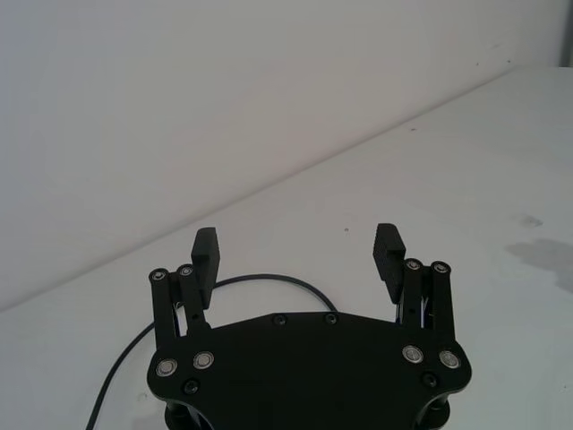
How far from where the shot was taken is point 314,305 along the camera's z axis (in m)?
0.401

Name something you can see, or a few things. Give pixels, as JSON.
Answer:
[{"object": "cable", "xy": [269, 278]}]

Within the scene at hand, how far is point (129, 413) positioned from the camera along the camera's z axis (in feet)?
1.095
